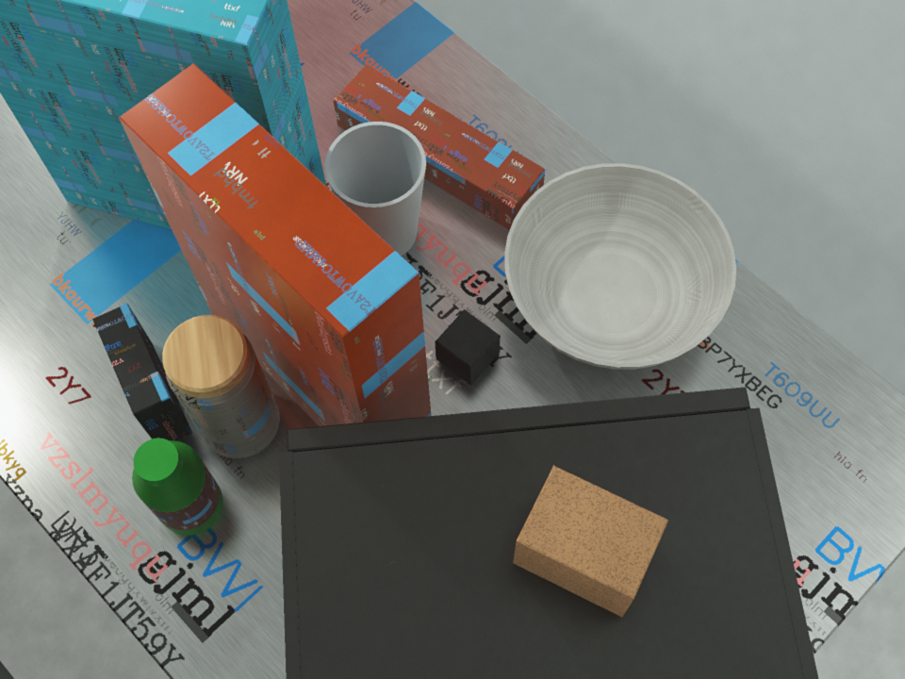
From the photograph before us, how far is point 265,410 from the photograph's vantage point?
825 millimetres

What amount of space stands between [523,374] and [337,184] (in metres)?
0.207

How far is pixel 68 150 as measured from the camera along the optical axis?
878 mm

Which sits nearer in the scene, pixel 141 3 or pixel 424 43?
pixel 141 3

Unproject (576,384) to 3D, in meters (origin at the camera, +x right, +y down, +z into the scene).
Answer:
(0.097, 0.035, 0.891)

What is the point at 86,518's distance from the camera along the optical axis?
2.794ft

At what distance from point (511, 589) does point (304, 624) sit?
0.380 feet

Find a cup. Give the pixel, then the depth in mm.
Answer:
[379,178], 925 mm

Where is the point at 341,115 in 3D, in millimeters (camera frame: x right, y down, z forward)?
(-95, -191, 973)

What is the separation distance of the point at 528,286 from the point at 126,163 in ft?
1.060

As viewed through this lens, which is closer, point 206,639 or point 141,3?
point 141,3

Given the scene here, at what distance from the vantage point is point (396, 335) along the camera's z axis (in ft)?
2.180

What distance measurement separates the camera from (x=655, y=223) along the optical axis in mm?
925

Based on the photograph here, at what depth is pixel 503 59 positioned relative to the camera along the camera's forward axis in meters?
1.608

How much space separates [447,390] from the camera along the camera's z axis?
0.890 m

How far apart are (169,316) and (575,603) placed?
446 mm

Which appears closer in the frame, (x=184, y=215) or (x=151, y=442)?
(x=184, y=215)

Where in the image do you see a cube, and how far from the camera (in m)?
[468,347], 0.866 m

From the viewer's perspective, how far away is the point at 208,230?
691mm
